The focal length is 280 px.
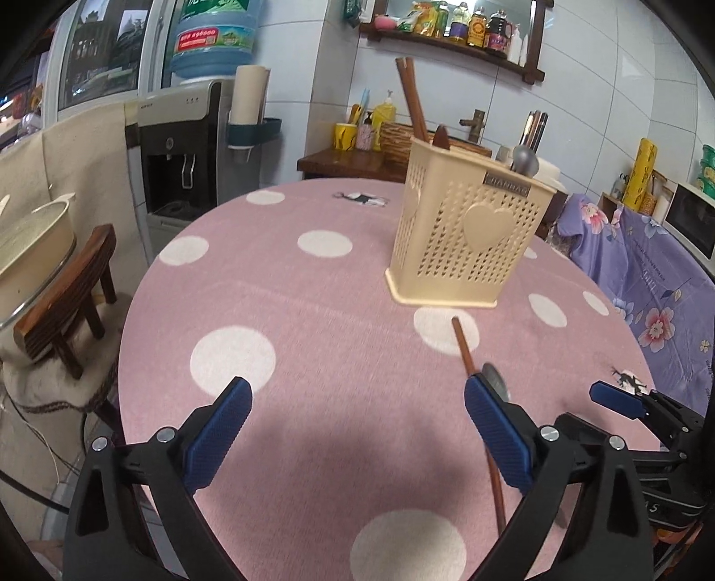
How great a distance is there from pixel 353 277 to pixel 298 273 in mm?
60

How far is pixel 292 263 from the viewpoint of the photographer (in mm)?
302

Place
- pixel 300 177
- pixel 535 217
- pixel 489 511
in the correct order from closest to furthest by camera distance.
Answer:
pixel 489 511 → pixel 535 217 → pixel 300 177

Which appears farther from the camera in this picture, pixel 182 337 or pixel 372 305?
pixel 372 305

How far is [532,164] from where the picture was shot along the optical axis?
223mm

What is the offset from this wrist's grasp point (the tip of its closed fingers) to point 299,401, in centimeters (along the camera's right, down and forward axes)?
(-4.0, 3.5, 4.7)

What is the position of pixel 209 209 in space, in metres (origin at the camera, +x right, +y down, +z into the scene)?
(-0.414, -0.253, 0.658)

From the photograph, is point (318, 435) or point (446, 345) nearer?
point (318, 435)

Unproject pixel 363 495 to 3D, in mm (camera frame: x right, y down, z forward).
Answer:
(4, 116, 133)

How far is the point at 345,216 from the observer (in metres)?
0.42

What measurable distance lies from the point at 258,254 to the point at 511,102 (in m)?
1.18

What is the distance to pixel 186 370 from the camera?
175 millimetres

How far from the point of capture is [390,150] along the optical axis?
749mm

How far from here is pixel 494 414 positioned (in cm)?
8.0

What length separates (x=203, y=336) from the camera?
0.20 m

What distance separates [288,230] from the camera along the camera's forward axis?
36.2cm

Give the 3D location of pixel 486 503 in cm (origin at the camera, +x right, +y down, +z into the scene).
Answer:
(8.5, 13.5, 12.9)

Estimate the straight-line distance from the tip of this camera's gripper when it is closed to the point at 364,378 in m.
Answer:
0.07

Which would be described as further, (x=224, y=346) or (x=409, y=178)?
(x=409, y=178)

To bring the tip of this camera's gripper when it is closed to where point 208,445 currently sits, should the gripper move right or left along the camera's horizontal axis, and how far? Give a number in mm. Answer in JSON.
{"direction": "left", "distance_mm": 46}

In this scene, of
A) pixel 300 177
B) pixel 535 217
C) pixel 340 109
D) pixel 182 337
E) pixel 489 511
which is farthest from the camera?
pixel 340 109

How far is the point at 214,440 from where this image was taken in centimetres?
7.1

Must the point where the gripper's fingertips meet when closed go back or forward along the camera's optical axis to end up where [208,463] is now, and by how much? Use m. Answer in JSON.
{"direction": "back", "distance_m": 0.065}

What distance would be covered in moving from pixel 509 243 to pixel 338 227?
23.8cm

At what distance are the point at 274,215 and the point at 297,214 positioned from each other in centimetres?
3.6

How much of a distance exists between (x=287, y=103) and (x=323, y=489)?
92.9cm

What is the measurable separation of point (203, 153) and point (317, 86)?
414mm
